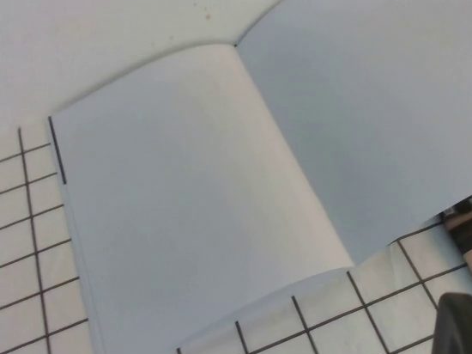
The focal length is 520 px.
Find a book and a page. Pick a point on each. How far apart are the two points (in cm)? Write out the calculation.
Book: pixel (232, 175), depth ≈ 46.4 cm
Page: pixel (195, 214), depth ≈ 44.9 cm
Offset in the image plane ≈ 4.6 cm
Depth offset = 46.4 - 44.9 = 1.5 cm
Distance = √(offset in the image plane² + depth offset²) = √(4.6² + 1.5²) = 4.8 cm
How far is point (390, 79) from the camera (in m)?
0.46
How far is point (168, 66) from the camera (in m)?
0.55
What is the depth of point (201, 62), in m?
0.55
